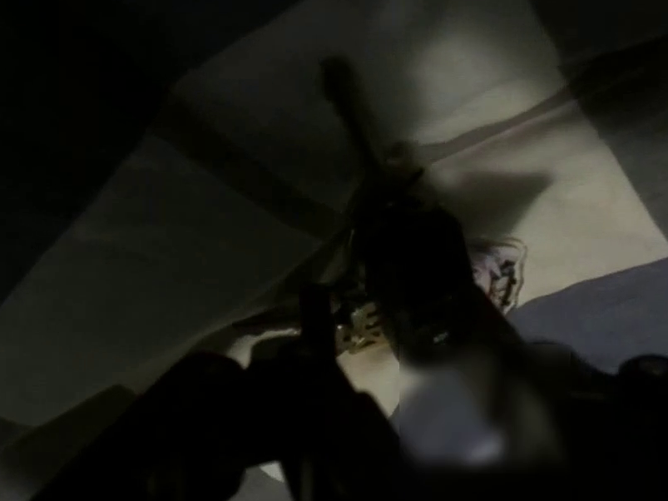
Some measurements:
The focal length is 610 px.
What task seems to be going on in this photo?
A gripper seems to be reaching for or handling something on a large surface in dim light.
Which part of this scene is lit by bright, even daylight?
None; the scene is dim and shadowy
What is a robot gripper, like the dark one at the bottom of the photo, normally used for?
Grasping and moving objects
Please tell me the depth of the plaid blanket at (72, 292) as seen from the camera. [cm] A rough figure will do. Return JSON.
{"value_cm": 13}
